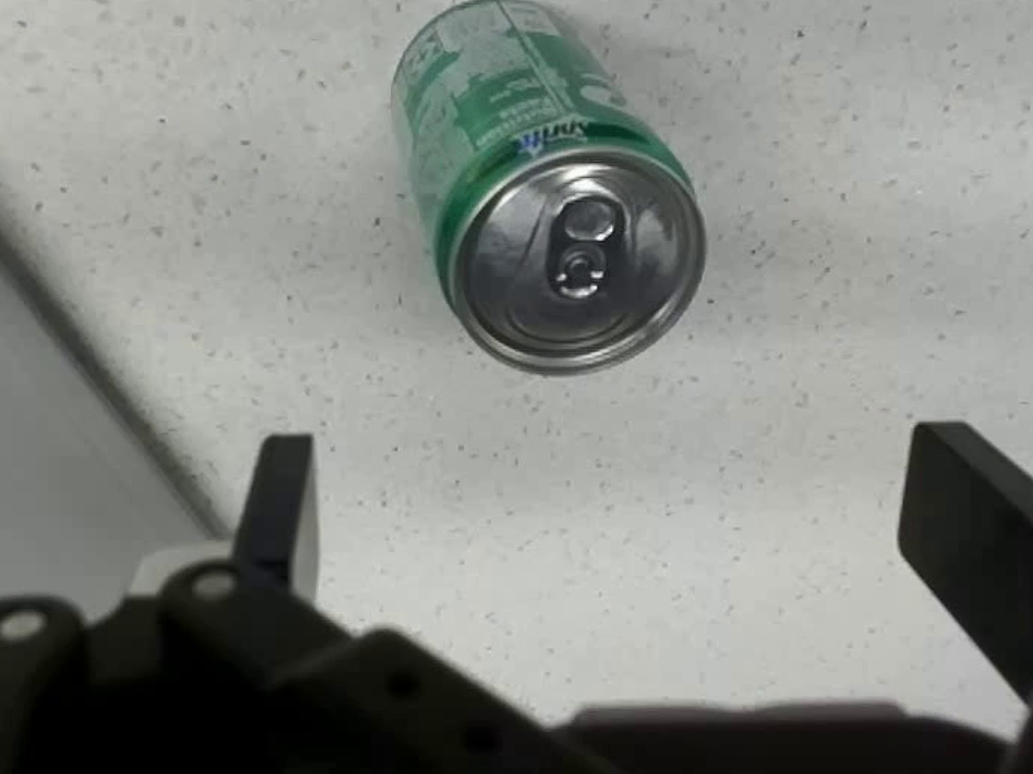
Tell me how far into the scene the green can sits, measured from the camera. Round it.
Approximately 0.21 m.

Can I get the width of the lid at (584, 246)? Round it.
Approximately 0.05 m.

how far is the lid at (584, 246) from the green can at (545, 171) in real life
Round it.
Approximately 0.02 m.

